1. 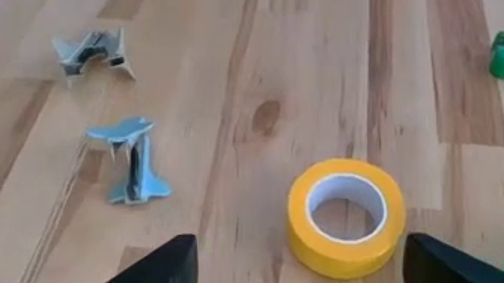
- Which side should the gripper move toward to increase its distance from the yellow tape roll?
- left
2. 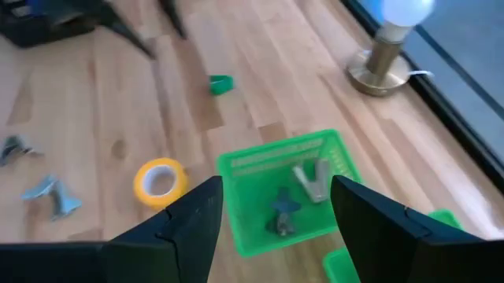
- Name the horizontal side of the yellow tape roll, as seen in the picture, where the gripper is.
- right
